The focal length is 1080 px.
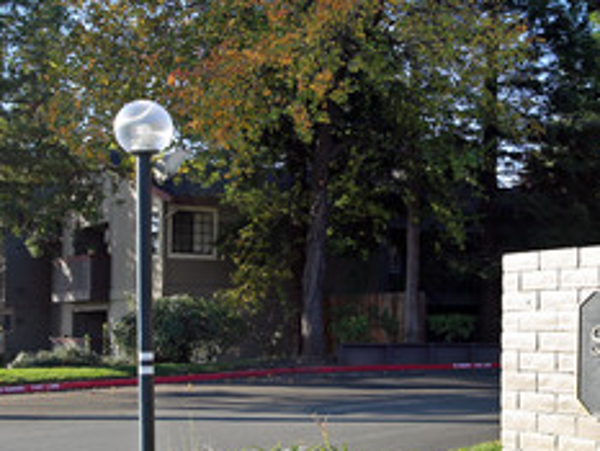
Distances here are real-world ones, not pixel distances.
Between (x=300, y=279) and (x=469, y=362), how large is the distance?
5.53m

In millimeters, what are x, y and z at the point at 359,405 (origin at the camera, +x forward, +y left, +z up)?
(16388, -912, -2730)

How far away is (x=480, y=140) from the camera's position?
28.0 meters

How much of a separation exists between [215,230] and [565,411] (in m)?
24.0

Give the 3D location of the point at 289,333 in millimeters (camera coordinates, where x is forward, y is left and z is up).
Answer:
(30238, 252, -3006)

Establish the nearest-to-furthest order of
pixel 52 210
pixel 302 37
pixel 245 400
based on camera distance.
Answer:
pixel 245 400
pixel 302 37
pixel 52 210

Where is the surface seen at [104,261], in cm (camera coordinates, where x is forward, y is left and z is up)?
(3619, 635, -118)

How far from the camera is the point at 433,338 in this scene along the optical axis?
2996 cm

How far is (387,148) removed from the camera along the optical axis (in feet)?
86.9

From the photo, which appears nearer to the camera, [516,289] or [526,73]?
[516,289]

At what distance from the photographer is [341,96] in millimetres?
23187

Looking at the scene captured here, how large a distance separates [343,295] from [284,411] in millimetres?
17523

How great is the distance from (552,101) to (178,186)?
10634mm

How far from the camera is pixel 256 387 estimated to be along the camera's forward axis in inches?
811

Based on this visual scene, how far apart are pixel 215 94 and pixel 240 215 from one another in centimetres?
869

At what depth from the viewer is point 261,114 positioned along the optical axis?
2394 centimetres

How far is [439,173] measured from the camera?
2598 cm

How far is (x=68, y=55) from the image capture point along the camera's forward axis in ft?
81.6

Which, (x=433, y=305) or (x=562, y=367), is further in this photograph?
(x=433, y=305)

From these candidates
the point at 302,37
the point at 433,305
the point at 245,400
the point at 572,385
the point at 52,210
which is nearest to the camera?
the point at 572,385

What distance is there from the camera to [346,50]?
79.7 ft

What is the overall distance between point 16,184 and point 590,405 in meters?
20.1

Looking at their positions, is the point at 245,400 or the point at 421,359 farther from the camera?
the point at 421,359
